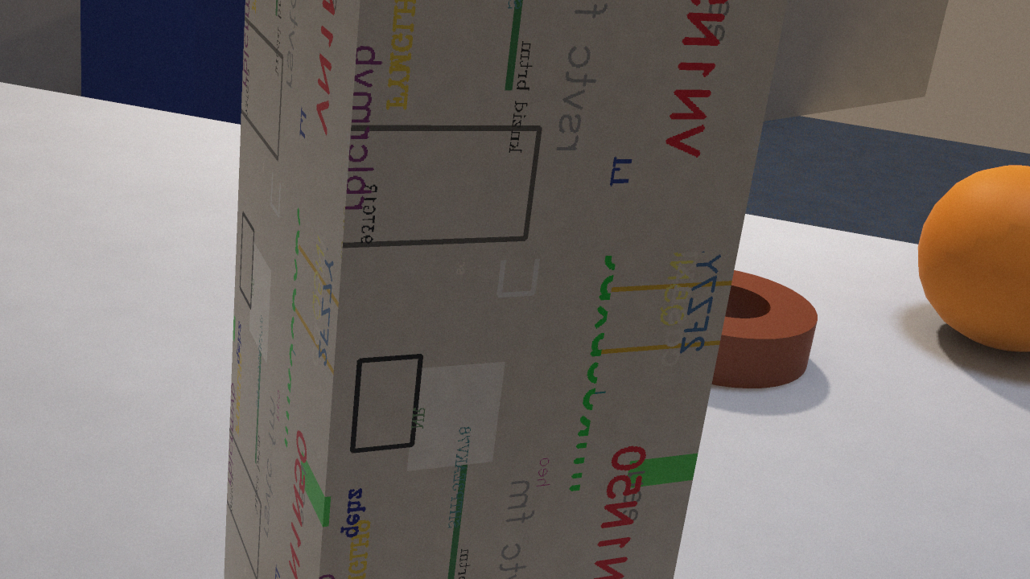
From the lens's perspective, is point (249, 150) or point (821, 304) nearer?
point (249, 150)

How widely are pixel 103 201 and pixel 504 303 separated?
1.224 ft

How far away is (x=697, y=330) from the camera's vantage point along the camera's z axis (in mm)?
228

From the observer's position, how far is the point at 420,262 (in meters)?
0.201

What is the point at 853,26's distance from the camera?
15.916ft

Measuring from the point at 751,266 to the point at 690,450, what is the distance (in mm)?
330

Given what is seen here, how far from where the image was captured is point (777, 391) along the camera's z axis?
1.464ft

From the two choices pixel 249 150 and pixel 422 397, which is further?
pixel 249 150

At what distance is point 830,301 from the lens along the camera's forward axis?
1.746 ft

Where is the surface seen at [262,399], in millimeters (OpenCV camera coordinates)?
(-49, 21, 251)

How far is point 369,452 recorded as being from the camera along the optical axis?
212 millimetres

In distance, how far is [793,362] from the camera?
17.72 inches

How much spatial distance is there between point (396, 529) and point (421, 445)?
1.7 centimetres

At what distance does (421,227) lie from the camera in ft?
0.652

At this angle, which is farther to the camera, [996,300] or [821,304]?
[821,304]

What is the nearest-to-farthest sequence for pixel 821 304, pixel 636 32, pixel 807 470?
1. pixel 636 32
2. pixel 807 470
3. pixel 821 304

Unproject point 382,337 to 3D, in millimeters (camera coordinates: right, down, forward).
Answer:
(-21, 8, 204)

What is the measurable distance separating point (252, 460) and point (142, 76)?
179.6 centimetres

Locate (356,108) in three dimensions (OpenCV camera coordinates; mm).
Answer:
(-23, -26, 187)

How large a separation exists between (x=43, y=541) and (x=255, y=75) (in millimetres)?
144

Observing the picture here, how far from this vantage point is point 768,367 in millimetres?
444

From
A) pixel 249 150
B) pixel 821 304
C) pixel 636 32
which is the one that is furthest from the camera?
pixel 821 304

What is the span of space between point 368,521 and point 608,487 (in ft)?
0.150
